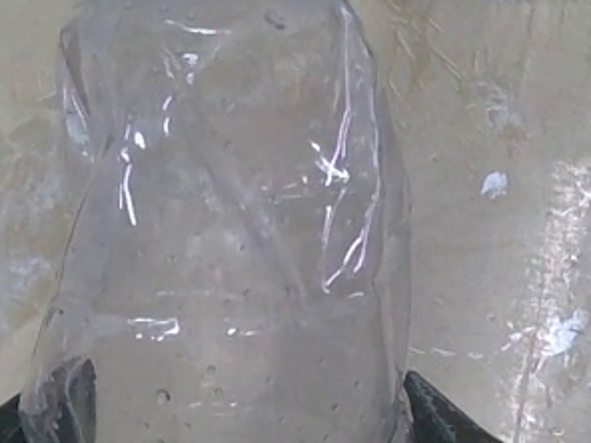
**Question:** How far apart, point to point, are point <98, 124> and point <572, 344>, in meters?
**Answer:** 0.227 m.

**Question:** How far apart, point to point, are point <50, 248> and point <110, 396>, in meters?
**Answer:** 0.216 m.

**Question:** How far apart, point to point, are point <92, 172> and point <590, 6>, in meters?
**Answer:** 0.266 m.

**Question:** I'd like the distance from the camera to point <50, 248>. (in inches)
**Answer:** 11.4 in.

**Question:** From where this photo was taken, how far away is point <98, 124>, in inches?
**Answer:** 3.4 in.

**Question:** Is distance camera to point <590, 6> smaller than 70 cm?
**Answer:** Yes.

